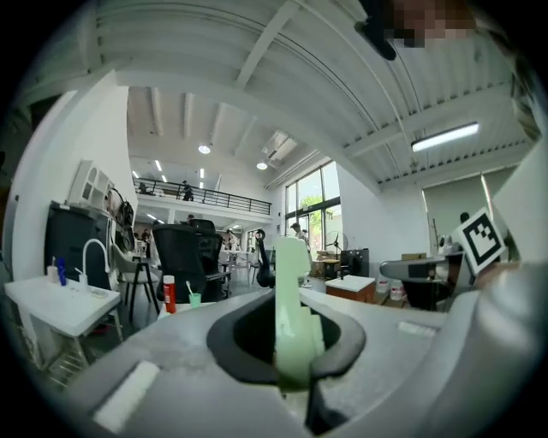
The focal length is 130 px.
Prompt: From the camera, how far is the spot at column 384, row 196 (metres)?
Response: 2.84 m

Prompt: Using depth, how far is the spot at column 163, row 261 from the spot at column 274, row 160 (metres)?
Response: 6.47 m

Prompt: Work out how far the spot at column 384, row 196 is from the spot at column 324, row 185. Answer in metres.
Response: 2.39 m

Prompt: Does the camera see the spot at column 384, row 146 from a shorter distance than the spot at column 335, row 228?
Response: yes

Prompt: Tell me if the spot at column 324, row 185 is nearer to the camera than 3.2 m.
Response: no

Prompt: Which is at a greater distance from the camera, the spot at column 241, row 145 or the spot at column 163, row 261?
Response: the spot at column 241, row 145

